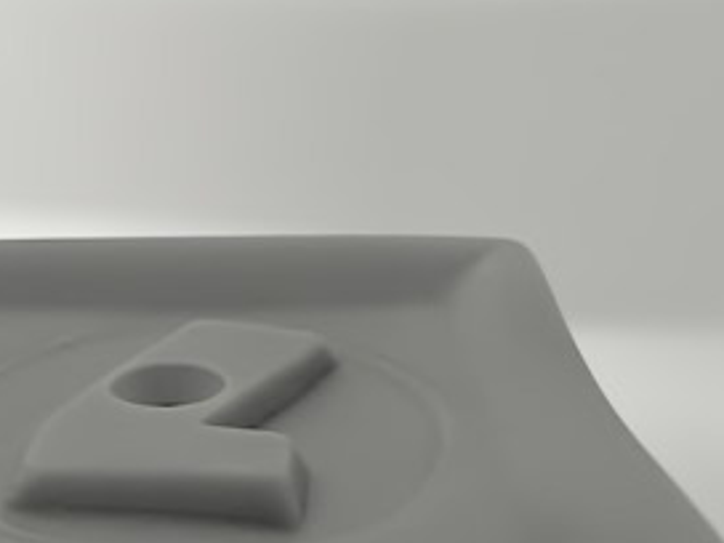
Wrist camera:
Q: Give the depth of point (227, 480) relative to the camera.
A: 0.079 metres
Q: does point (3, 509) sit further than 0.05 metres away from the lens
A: yes
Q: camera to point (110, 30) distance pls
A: 0.213 metres
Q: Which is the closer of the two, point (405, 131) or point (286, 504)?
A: point (286, 504)
